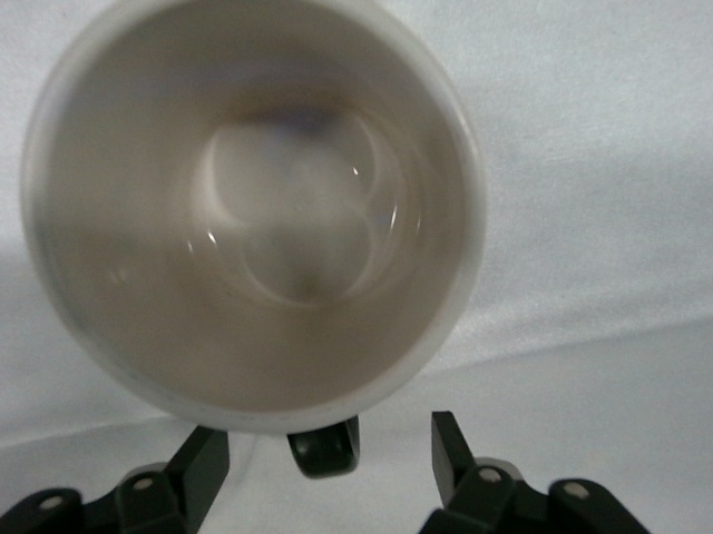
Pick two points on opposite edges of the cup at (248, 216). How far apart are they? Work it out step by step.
True size ≈ 14.0 cm
Endpoints: (23, 216), (485, 216)
Size in pixels = 485 - 23 = 462 px
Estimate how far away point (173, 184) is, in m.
0.144
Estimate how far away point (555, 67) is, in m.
0.167
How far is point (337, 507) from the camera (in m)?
0.196
